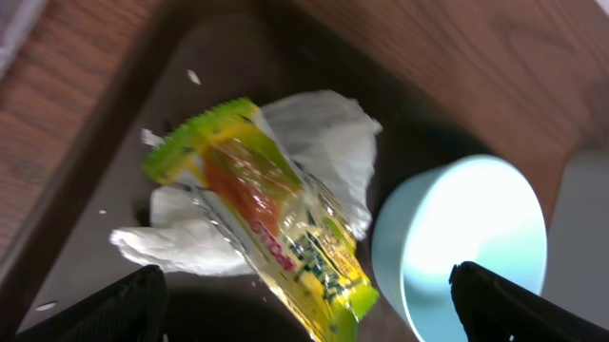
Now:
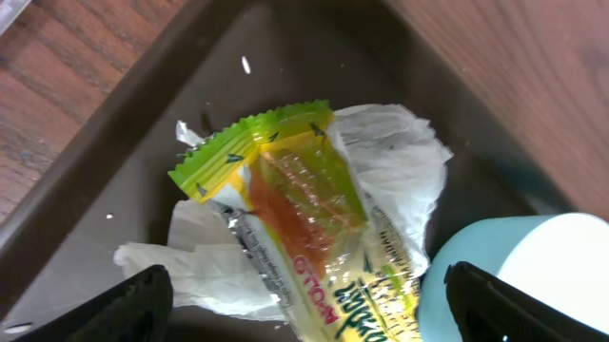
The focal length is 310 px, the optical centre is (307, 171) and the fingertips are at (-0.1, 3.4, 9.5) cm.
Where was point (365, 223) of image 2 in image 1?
[303, 187]
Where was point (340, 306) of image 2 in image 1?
[295, 255]
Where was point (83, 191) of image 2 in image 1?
[78, 195]
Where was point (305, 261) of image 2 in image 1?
[261, 223]
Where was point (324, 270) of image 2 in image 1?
[277, 228]
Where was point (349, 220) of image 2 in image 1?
[290, 187]
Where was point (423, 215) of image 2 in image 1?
[363, 178]
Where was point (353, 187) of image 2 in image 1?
[285, 160]
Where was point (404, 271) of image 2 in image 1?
[343, 221]
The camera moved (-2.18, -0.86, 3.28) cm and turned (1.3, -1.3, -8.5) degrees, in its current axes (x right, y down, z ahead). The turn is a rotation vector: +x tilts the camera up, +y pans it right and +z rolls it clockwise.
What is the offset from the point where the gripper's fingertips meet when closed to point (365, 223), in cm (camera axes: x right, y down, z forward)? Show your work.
Same point in image 1: (303, 187)
Lens distortion: small
Corrected for the turn = (303, 187) rotated by (-1.3, 1.3, 8.5) degrees = (307, 194)
Shift in x = 307 - 365 = -58 px
Pixels from centre = 307 - 307 = 0 px
Depth = (focal length · move right - pixels from centre · move ahead) / shift = (310 · (-2.18) - 0 · 3.28) / (-58) = (-675.8 - 0) / (-58) = -675.8 / (-58) = 11.7 cm
Right of the camera = (x - centre x) · depth / focal length = (365 - 307) · 11.7 / 310 = 2.2 cm
Down from the camera = (y - centre y) · depth / focal length = (223 - 171) · 11.7 / 310 = 2.0 cm
From the fingertips = (right, down, depth) - fingertips = (2.2, 2.0, 11.7) - (-0.1, 3.4, 9.5) = (2.3, -1.4, 2.2) cm
Between the fingers? no
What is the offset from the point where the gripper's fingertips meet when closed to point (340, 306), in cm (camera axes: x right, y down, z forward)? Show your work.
Same point in image 1: (295, 255)
Lens distortion: small
Corrected for the turn = (295, 255) rotated by (-1.3, 1.3, 8.5) degrees = (289, 260)
Shift in x = 289 - 340 = -51 px
Pixels from centre = 289 - 307 = -18 px
Depth = (focal length · move right - pixels from centre · move ahead) / shift = (310 · (-2.18) - (-18) · 3.28) / (-51) = (-675.8 - (-59.04)) / (-51) = -616.76 / (-51) = 12.1 cm
Right of the camera = (x - centre x) · depth / focal length = (340 - 307) · 12.1 / 310 = 1.3 cm
Down from the camera = (y - centre y) · depth / focal length = (306 - 171) · 12.1 / 310 = 5.3 cm
From the fingertips = (right, down, depth) - fingertips = (1.3, 5.3, 12.1) - (-0.1, 3.4, 9.5) = (1.4, 1.9, 2.6) cm
Between the fingers? no
